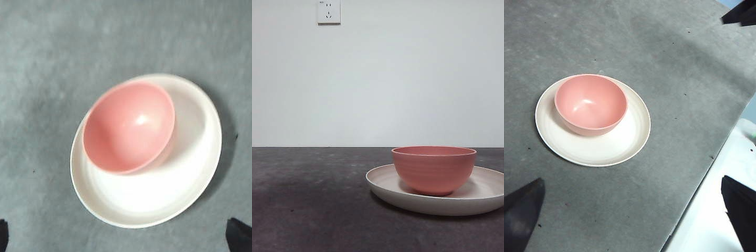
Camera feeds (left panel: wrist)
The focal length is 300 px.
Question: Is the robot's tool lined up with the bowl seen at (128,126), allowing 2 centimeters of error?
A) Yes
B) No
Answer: B

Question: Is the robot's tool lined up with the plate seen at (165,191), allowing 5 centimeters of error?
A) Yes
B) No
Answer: B

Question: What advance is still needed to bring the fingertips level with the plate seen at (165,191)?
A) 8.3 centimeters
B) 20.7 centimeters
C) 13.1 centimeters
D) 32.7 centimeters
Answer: B

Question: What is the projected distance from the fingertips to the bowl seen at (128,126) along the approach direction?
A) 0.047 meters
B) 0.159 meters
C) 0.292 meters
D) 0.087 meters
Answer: C

